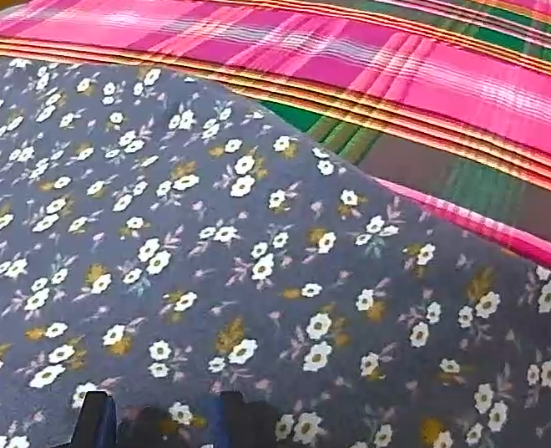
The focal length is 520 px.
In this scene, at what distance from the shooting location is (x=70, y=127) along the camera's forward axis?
22.6 centimetres

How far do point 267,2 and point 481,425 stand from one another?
14.15 inches

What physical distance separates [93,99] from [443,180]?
16.6 cm

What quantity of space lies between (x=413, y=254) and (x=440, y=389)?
0.047m

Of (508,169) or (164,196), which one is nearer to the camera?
(164,196)

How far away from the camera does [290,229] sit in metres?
0.176

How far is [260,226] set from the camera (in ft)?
0.581

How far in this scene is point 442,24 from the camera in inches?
14.18

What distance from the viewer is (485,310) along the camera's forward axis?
5.90 inches

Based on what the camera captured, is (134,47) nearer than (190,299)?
No

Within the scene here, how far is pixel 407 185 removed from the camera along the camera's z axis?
0.213m

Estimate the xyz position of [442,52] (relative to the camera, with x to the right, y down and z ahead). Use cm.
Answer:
(11.4, -11.3, 31.8)

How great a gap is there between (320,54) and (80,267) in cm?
21.1

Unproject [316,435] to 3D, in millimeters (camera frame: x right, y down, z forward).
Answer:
(12, 54, 125)

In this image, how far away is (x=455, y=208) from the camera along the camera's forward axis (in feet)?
0.664

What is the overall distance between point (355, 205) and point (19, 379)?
12.5cm

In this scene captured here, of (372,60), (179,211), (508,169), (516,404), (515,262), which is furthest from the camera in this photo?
(372,60)

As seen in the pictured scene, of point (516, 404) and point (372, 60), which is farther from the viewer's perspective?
point (372, 60)

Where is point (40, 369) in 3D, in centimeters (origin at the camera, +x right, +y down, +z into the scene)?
(-6.8, 4.3, 13.6)

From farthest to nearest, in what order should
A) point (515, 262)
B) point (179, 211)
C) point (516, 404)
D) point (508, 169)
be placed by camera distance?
point (508, 169) > point (179, 211) > point (515, 262) > point (516, 404)

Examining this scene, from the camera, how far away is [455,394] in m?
0.131

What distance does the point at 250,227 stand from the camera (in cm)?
17.7

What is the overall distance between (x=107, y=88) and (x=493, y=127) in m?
0.197
